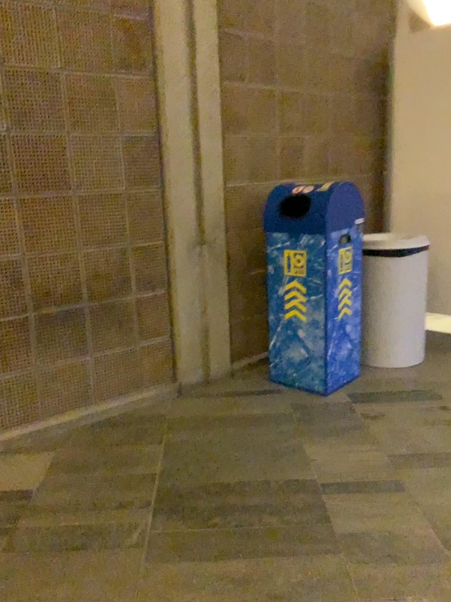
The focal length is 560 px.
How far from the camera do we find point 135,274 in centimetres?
271

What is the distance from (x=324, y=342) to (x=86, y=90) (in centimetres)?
163

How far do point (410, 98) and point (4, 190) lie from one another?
265cm

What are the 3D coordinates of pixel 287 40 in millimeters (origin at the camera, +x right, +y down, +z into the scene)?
(351, -1468, 3160)

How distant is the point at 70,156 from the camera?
2.42m

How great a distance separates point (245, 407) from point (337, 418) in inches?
17.7

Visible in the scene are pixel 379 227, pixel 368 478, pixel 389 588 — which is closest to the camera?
pixel 389 588

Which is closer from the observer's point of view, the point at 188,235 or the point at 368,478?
the point at 368,478

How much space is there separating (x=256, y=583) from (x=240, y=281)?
5.94ft

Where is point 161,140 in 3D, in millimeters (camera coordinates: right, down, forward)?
(-306, -771, 2679)

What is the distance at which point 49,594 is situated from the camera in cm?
155

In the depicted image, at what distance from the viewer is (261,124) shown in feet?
10.2

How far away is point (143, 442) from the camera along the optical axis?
2419 millimetres

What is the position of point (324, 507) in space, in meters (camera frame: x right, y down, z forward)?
(0.33, 0.70, 1.89)

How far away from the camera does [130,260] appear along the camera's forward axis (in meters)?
2.68

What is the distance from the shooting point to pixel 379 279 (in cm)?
314

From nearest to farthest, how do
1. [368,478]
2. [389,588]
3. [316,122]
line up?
[389,588] < [368,478] < [316,122]

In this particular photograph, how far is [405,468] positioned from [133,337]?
137 cm

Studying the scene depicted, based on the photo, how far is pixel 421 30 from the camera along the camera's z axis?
11.9 ft

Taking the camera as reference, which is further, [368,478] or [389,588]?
[368,478]

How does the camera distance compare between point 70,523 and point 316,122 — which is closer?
point 70,523

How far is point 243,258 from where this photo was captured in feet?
10.2

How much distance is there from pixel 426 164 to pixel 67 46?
2.37 meters
